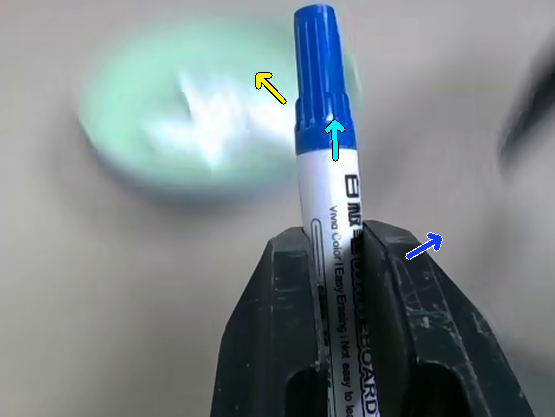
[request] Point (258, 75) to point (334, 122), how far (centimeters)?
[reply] ~27.9 cm
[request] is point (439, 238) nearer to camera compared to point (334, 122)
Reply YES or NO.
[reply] NO
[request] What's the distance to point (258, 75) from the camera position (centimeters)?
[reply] The camera is 36.6 cm from point (258, 75).
